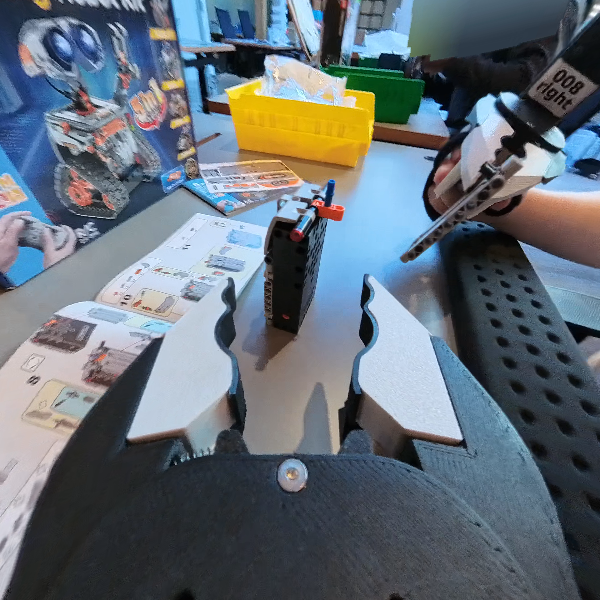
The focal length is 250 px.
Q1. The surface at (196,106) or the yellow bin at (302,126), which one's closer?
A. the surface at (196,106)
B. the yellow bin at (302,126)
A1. B

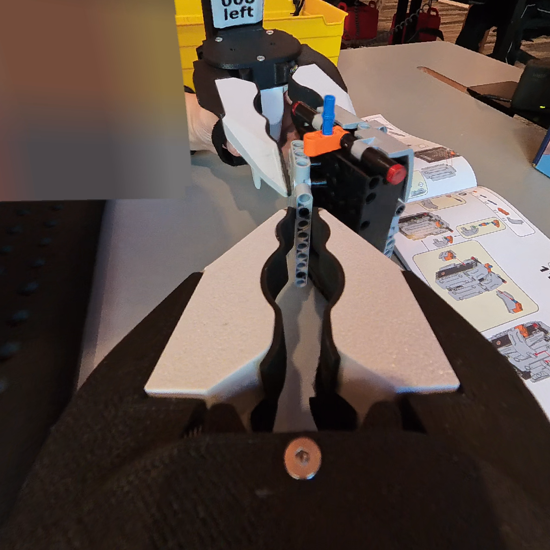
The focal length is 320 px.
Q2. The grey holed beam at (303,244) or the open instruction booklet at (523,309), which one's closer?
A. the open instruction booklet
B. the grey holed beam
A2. B

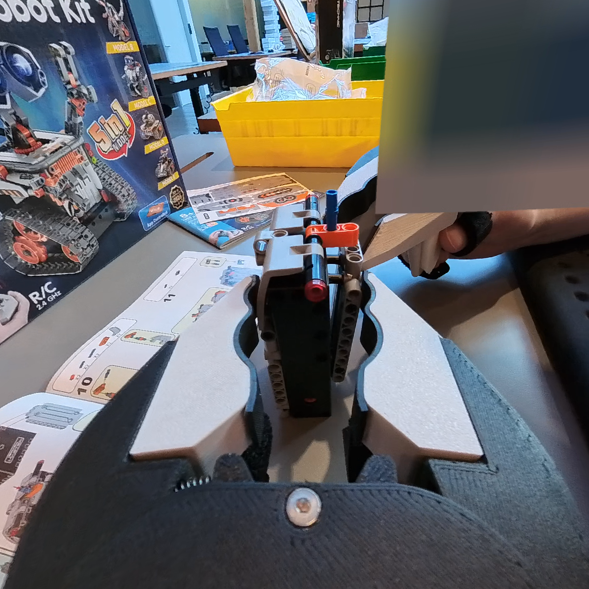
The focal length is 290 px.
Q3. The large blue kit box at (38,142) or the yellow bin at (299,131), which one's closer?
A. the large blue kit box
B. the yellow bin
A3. A

